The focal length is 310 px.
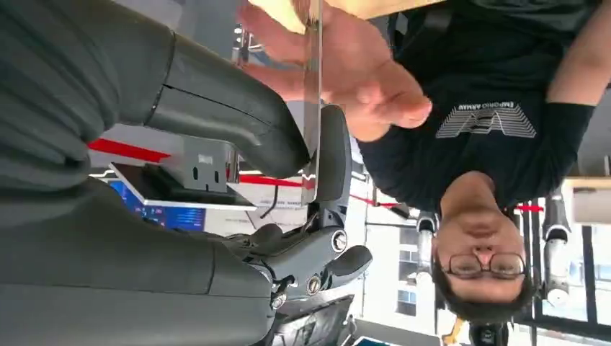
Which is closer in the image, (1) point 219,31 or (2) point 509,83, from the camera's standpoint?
(2) point 509,83

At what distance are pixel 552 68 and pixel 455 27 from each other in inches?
9.19

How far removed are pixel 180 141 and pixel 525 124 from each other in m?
1.072

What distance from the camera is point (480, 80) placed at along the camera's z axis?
708 mm

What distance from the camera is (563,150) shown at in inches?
27.29

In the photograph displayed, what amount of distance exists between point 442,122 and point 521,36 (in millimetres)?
231

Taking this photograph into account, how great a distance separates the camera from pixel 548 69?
68.6 cm

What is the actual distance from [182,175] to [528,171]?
104.9 cm

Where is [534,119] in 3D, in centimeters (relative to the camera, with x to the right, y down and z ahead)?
(52.4, -12.8, 70.6)

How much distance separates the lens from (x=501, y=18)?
0.644 meters

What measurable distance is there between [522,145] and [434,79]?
254 mm

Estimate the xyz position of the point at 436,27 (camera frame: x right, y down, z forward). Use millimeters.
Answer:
(287, -325, 682)

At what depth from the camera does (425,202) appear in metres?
0.804

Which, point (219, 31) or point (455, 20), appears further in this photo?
point (219, 31)

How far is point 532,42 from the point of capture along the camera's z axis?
2.157 feet

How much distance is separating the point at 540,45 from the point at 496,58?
0.285 ft

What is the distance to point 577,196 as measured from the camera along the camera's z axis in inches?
87.54

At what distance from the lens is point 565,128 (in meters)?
0.680

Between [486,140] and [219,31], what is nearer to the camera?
[486,140]

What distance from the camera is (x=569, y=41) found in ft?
2.168

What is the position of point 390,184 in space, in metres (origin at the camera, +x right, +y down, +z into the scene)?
(0.219, 0.025, 0.806)
